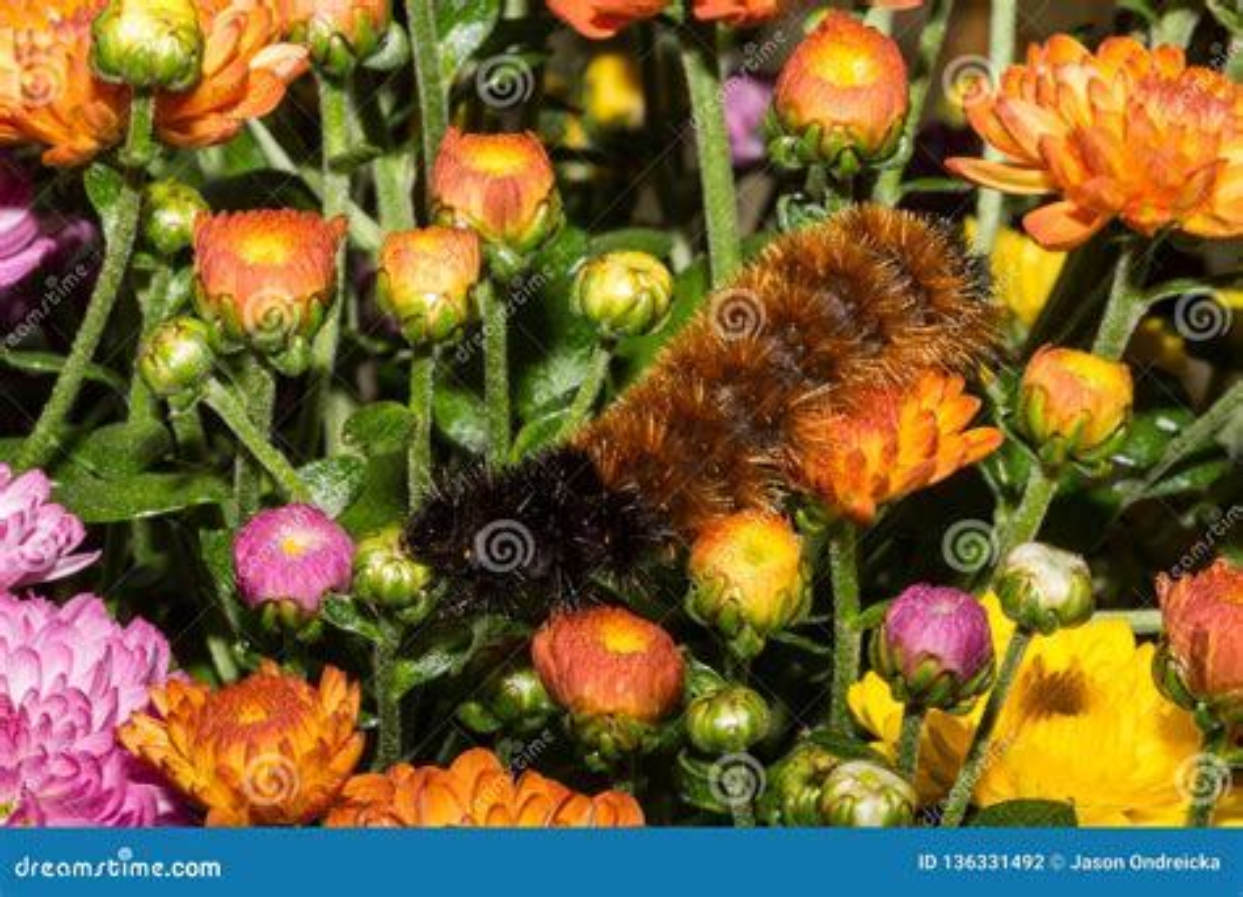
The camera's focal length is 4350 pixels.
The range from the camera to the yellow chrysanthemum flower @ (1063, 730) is 30 centimetres.
